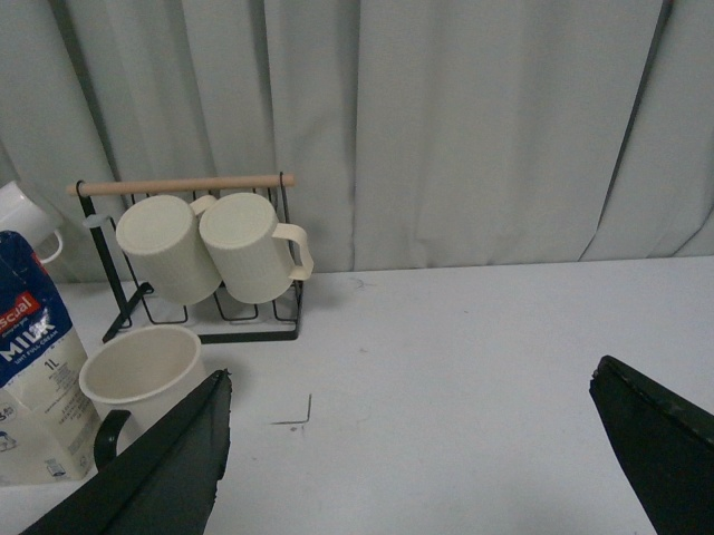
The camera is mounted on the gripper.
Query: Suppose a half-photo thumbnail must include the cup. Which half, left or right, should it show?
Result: left
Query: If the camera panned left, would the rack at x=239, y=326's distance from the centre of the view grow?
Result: no
